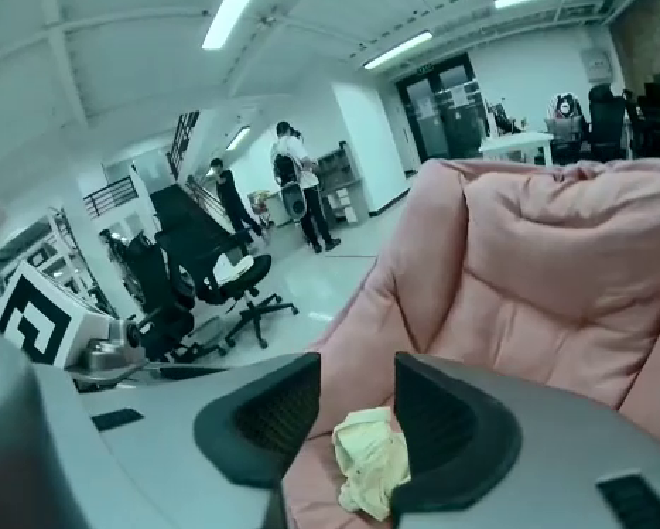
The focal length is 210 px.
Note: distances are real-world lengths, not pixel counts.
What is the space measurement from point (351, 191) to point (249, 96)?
7.796 ft

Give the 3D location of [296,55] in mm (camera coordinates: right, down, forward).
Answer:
(-634, -3143, 2435)

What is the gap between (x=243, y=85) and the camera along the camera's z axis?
9.151ft

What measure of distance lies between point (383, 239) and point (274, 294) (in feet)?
4.580

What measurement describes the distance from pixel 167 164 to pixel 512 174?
1001.5cm

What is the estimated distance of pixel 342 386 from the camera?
0.388 m

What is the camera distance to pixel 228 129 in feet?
13.867

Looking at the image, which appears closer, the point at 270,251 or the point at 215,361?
the point at 215,361

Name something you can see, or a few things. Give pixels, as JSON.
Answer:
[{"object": "cloth", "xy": [370, 456]}]

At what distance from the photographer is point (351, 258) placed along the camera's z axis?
2409 mm

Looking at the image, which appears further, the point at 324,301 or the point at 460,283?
the point at 324,301

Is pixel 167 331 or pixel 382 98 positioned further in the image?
pixel 382 98

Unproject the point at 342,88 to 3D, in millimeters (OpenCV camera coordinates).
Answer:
(130, -2946, 2930)

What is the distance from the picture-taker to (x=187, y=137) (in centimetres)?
478.0

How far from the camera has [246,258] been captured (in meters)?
1.854

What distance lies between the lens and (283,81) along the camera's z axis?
10.227ft

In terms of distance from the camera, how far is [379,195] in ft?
11.526

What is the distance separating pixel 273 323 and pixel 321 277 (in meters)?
0.692
